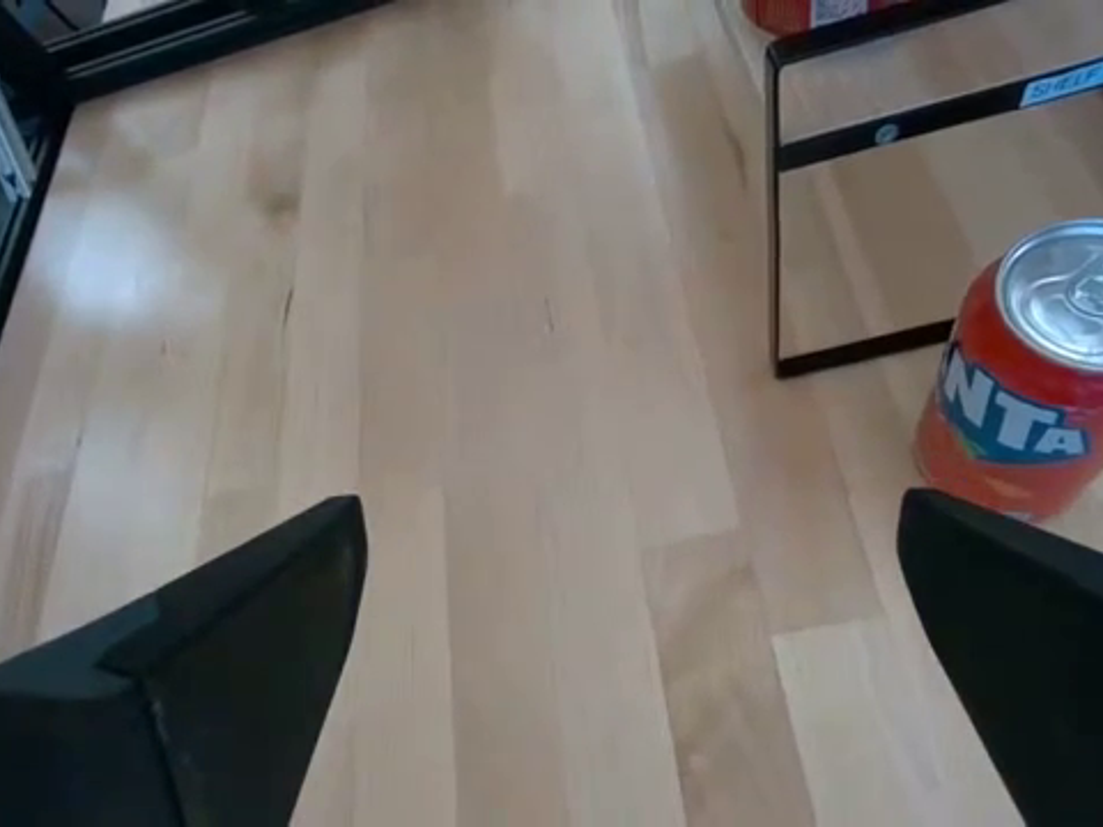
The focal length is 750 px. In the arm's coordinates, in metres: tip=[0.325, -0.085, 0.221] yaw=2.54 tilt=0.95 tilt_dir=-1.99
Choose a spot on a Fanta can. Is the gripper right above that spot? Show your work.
Fanta can: at (1069, 371)
Where the gripper would land: (722, 758)
Gap right in the picture ≈ 0.115 m
Gap up in the picture ≈ 0.082 m
Picture right, in the arm's axes = (cos(yaw), sin(yaw)) = (cos(2.54), sin(2.54)) = (-0.824, 0.566)
Picture up, in the arm's axes = (-sin(yaw), cos(yaw)) = (-0.566, -0.824)
Move = gap right × picture right + gap up × picture up = 0.115 × (-0.824, 0.566) + 0.082 × (-0.566, -0.824) = (-0.141, -0.002) m
Target = tip + move = (0.325, -0.085) + (-0.141, -0.002) = (0.184, -0.087) m
Length of the move = √((-0.141)² + (-0.002)²) = 0.141 m
Lined up (within 0.02 m)? 0.141 ≥ 0.02, so no
